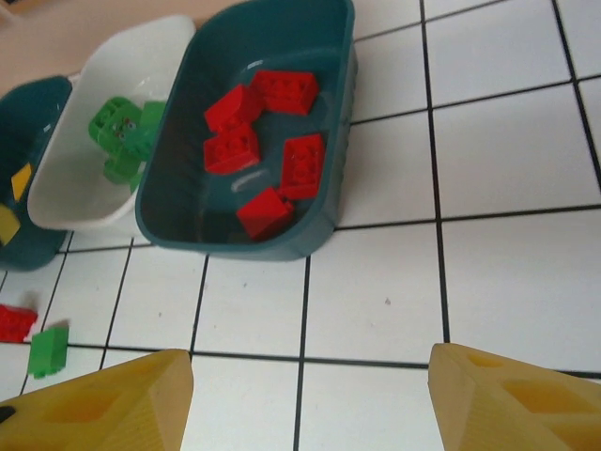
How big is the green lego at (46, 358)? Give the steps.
Real size: about 4.3 cm
Edge pixels: (45, 376), (49, 329)
Size in pixels = sqrt((49 - 45)^2 + (376 - 329)^2) = 47 px
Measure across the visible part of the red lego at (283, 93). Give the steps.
Real size: about 3.9 cm
Edge pixels: (283, 112), (285, 71)
Size in pixels = sqrt((285 - 283)^2 + (112 - 71)^2) = 41 px
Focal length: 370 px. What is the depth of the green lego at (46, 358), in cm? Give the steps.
Depth = focal length * real size / size in pixels = 370 * 4.3 / 47 = 33.9 cm
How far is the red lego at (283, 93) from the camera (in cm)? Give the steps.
Depth = focal length * real size / size in pixels = 370 * 3.9 / 41 = 35.2 cm
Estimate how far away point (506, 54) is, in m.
0.295
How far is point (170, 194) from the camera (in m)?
0.324
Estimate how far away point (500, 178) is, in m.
0.261
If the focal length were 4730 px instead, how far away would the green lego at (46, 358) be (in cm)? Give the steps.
Depth = focal length * real size / size in pixels = 4730 * 4.3 / 47 = 432.7 cm
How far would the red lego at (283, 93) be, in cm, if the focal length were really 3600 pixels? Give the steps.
Depth = focal length * real size / size in pixels = 3600 * 3.9 / 41 = 342.4 cm
